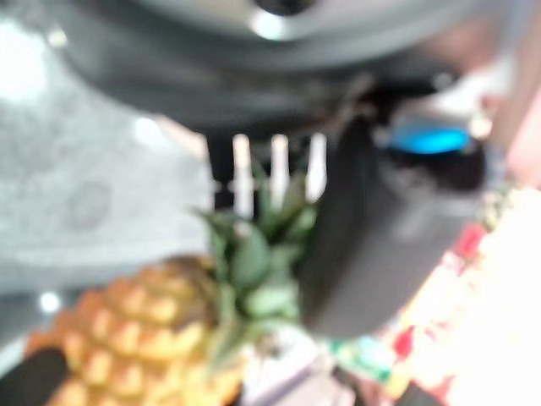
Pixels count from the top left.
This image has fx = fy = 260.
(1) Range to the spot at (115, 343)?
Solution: Estimated at 4.0 inches.
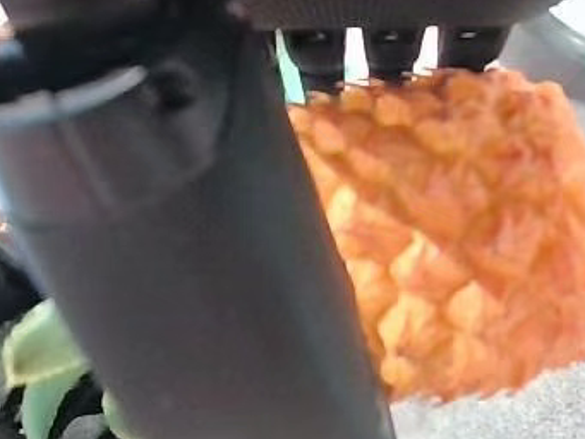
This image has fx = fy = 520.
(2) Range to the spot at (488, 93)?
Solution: Estimated at 4.5 inches.
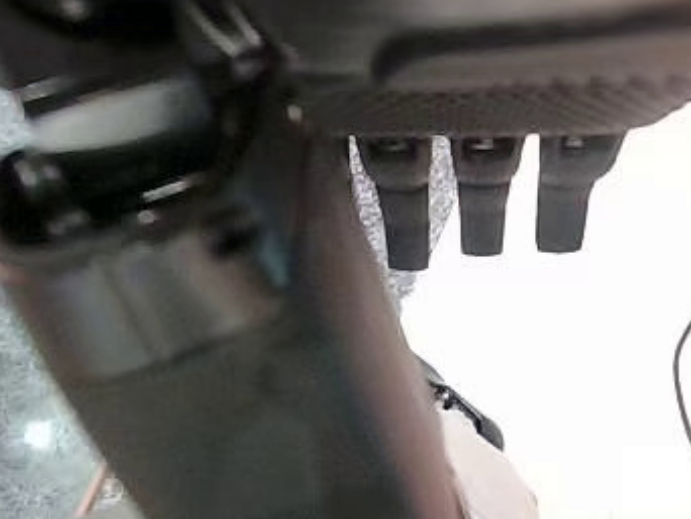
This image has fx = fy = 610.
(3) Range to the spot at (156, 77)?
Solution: Estimated at 2.2 inches.
